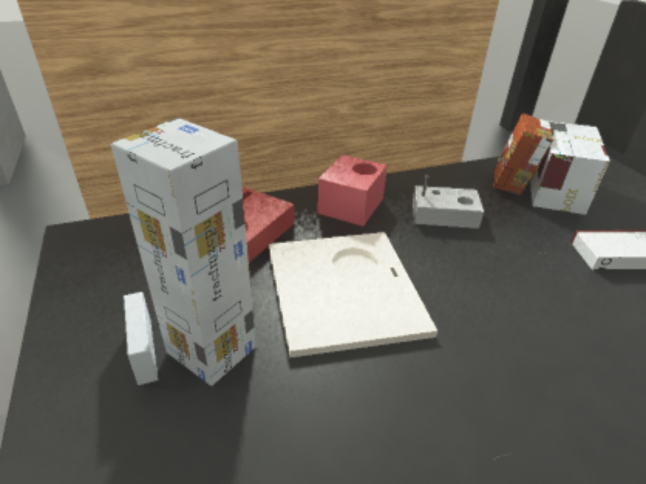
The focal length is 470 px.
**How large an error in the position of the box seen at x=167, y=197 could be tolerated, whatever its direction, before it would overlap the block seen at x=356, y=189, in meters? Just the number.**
0.205

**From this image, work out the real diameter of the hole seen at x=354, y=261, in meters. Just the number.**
0.047

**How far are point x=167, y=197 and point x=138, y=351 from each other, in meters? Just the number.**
0.144

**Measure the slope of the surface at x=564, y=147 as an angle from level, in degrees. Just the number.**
1

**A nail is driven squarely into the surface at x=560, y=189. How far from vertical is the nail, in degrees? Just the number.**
90

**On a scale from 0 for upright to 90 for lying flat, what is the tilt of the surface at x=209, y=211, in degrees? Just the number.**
0

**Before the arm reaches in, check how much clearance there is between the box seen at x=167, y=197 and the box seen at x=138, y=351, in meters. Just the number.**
0.010

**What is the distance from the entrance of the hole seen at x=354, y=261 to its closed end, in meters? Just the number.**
0.005

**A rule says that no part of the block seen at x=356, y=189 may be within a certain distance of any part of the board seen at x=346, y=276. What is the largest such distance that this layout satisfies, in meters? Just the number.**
0.027

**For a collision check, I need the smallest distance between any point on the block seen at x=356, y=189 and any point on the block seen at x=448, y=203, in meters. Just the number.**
0.037

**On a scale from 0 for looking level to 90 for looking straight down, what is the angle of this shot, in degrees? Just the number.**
37

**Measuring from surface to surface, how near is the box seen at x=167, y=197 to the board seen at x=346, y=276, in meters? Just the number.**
0.027

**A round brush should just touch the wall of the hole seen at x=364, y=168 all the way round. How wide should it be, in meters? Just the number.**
0.030

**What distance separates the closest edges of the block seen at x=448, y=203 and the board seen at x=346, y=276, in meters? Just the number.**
0.050

